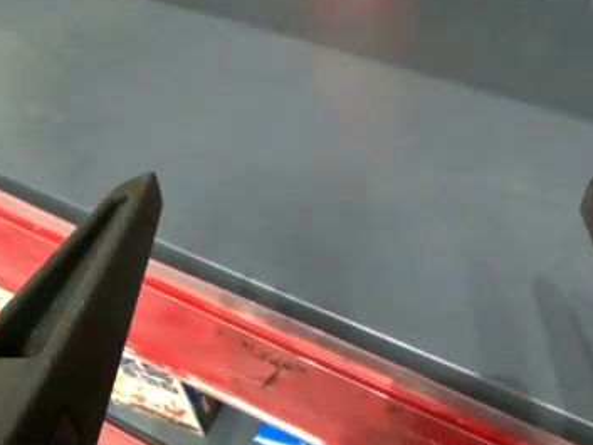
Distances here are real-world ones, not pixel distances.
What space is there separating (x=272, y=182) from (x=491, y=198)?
3.64 inches

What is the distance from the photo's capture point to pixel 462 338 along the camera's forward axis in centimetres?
18.5

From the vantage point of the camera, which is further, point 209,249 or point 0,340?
point 209,249

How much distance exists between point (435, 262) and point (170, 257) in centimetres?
10.5

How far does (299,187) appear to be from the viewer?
233 millimetres

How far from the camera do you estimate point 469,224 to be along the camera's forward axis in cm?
21.5

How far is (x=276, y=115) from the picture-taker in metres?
0.263

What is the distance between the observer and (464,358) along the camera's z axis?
180mm

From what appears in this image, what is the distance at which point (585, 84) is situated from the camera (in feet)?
0.880

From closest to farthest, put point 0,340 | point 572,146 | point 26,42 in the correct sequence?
point 0,340 → point 572,146 → point 26,42

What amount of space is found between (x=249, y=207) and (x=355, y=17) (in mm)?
157

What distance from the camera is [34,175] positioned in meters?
0.248

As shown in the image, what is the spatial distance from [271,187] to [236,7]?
152 mm

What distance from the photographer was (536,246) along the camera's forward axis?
20.6 centimetres

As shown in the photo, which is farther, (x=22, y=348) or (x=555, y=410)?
(x=555, y=410)

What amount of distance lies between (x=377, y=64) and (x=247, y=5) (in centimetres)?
9.8

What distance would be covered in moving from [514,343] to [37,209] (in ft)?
0.645

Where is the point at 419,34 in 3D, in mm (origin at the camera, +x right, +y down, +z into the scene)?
(70, -108, 305)

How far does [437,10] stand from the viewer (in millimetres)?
325

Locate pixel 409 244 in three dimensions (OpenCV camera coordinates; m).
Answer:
(0.044, 0.008, 0.211)

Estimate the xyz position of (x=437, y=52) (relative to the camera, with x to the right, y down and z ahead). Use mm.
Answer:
(78, -93, 292)

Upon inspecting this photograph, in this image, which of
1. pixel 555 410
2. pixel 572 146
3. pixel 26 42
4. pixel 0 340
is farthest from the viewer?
pixel 26 42

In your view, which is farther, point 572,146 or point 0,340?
point 572,146
